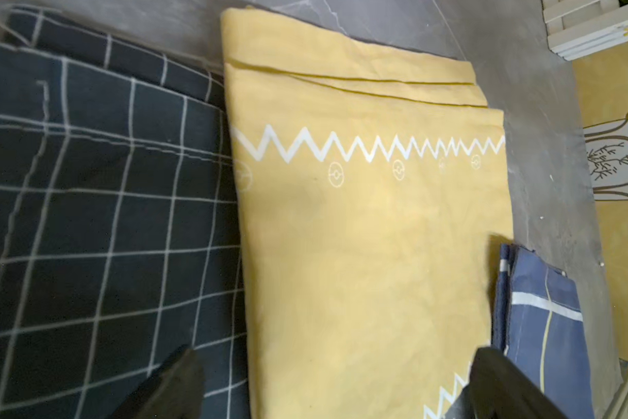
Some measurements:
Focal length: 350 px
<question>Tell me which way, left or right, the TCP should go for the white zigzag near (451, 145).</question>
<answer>I'm going with right.</answer>
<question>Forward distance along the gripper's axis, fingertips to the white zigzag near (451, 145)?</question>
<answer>Around 6.3 inches forward.</answer>
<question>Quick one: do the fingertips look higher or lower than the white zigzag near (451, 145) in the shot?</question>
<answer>The fingertips are lower in the shot.</answer>
